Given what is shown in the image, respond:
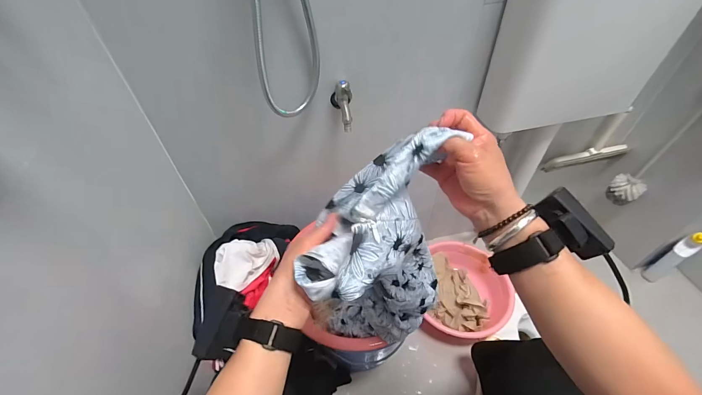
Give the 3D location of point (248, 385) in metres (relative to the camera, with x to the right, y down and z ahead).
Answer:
(-0.096, 0.176, 0.300)

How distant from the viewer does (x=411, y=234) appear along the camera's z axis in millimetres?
377

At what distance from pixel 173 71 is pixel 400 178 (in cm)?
51.3

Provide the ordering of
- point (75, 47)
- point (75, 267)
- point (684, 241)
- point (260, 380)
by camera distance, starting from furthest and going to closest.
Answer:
point (684, 241) > point (75, 47) > point (75, 267) > point (260, 380)

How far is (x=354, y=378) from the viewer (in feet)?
2.812

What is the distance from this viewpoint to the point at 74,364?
35.4 cm

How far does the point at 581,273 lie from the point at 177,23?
0.694 metres

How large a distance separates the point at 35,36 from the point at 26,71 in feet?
0.170

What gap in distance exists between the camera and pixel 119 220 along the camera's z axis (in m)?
0.447

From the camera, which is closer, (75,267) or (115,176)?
(75,267)

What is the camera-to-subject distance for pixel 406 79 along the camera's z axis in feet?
2.303

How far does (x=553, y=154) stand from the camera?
1.013 m

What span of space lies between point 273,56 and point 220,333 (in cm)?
48.3

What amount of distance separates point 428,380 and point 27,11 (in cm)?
104.8

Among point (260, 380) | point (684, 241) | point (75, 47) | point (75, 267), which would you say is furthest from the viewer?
point (684, 241)

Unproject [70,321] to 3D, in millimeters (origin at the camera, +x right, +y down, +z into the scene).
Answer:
(-311, 137, 353)

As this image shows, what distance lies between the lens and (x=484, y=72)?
697 mm

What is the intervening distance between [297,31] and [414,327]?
57.5cm

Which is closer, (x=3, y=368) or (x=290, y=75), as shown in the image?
(x=3, y=368)

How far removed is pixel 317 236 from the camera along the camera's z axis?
1.277 ft

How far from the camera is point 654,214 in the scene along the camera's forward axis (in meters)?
0.939

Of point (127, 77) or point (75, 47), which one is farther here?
point (127, 77)

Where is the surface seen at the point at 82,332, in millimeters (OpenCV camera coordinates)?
(-308, 155, 367)
